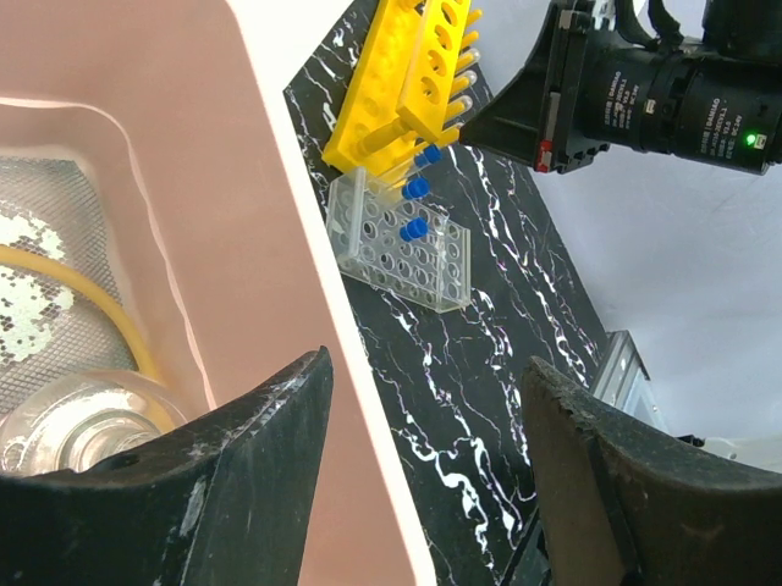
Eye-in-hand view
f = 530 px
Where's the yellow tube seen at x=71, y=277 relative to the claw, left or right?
Hmm, left.
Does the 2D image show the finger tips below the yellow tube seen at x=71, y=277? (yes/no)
Yes.
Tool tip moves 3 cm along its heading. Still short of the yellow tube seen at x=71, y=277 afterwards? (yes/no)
Yes.
